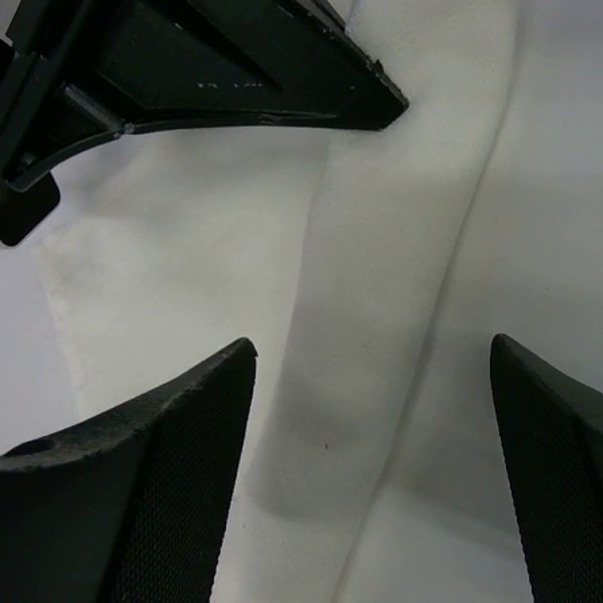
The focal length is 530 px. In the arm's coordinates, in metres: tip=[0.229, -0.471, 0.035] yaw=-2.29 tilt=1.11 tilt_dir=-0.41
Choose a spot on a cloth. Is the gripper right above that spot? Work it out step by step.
Cloth: pixel (187, 256)
Spot straight below the gripper: (400, 348)
Offset right in the picture ~ -0.102 m
Offset up in the picture ~ 0.039 m
Picture right, in the arm's axes = (cos(yaw), sin(yaw)) = (cos(-2.29), sin(-2.29)) = (-0.659, -0.752)
Picture up, in the arm's axes = (-sin(yaw), cos(yaw)) = (0.752, -0.659)
Move = offset right * picture right + offset up * picture up = -0.102 * (-0.659, -0.752) + 0.039 * (0.752, -0.659) = (0.097, 0.051) m
Target = tip + move = (0.229, -0.471) + (0.097, 0.051) = (0.326, -0.420) m
Distance to move = sqrt(0.097**2 + 0.051**2) = 0.110 m
Lined up (within 0.02 m)? 0.110 >= 0.02, so no
